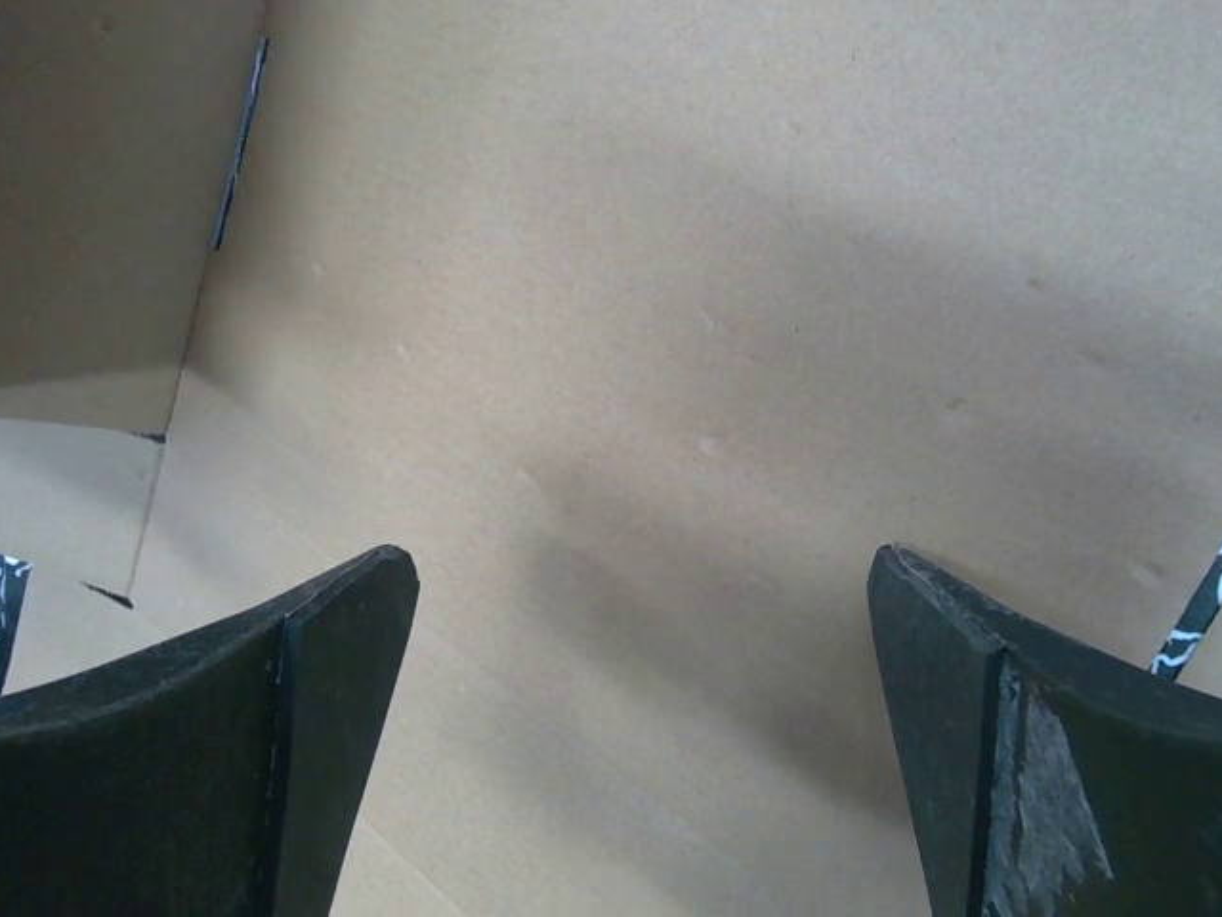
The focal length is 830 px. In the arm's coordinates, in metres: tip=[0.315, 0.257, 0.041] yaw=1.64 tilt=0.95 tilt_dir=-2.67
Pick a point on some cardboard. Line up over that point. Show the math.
Cardboard: pixel (715, 295)
Spot straight below the gripper: (696, 549)
Error right in the image ≈ 0.005 m
Error up in the image ≈ 0.052 m
Image right, in the arm's axes = (cos(yaw), sin(yaw)) = (cos(1.64), sin(1.64)) = (-0.069, 0.998)
Image up, in the arm's axes = (-sin(yaw), cos(yaw)) = (-0.998, -0.069)
Move = error right · image right + error up · image up = 0.005 · (-0.069, 0.998) + 0.052 · (-0.998, -0.069) = (-0.052, 0.001) m
Goal = tip + move = (0.315, 0.257) + (-0.052, 0.001) = (0.263, 0.258) m
Distance to move = √((-0.052)² + 0.001²) = 0.052 m
Lined up to begin with (within 0.02 m)? 0.052 ≥ 0.02, so no
